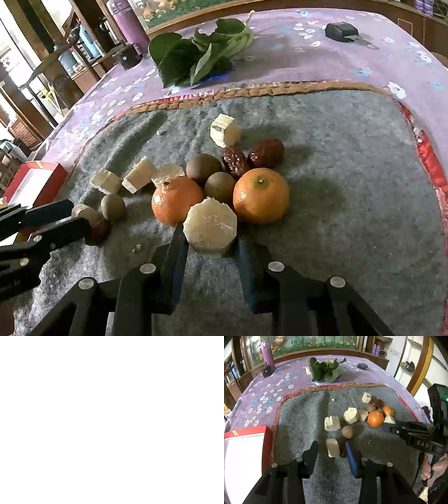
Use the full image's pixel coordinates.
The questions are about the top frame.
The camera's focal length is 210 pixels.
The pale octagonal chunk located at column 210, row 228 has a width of 3 cm.
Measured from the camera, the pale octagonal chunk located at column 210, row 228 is 10 cm away.
